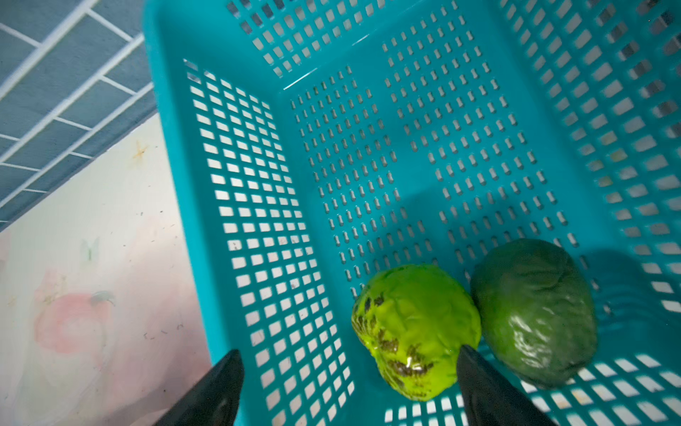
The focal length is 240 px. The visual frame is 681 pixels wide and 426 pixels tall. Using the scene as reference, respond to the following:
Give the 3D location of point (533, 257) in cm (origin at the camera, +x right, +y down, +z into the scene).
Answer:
(9.9, 1.7, 12.6)

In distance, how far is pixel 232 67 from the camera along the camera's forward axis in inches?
7.88

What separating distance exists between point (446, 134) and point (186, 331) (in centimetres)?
31.9

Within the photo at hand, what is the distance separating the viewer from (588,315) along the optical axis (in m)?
0.11

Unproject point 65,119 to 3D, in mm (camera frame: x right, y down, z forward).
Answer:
(-352, -121, 301)

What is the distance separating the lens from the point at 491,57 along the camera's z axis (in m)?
0.19

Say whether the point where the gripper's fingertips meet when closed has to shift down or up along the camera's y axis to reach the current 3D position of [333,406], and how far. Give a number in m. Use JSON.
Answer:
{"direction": "down", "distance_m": 0.069}

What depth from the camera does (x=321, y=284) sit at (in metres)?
0.20

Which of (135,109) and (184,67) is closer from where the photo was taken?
(184,67)

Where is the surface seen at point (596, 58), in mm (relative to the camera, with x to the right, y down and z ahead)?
(140, -86, 134)

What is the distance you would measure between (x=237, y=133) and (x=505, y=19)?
0.22 m

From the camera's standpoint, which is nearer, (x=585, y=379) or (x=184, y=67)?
(x=585, y=379)

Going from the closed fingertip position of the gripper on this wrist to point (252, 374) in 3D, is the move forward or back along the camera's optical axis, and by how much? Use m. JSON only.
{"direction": "forward", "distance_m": 0.034}

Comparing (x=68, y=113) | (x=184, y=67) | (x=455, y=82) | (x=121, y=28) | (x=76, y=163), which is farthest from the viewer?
(x=76, y=163)

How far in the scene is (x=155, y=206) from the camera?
0.29m

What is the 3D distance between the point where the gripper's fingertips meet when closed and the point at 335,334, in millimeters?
105

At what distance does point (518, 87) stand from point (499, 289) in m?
0.15

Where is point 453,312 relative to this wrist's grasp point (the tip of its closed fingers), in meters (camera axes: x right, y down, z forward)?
(0.057, -0.006, 0.031)

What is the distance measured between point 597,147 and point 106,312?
1.658 feet

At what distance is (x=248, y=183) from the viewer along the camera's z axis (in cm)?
17.9

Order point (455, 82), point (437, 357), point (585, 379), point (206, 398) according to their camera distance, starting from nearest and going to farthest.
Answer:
point (206, 398), point (437, 357), point (585, 379), point (455, 82)

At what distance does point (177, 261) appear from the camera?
0.895 ft

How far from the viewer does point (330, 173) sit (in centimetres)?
22.2

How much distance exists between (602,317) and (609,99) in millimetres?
127

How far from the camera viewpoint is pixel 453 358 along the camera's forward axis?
0.12 meters

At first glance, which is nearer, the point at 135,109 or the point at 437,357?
the point at 437,357

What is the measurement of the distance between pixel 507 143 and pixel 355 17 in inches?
6.26
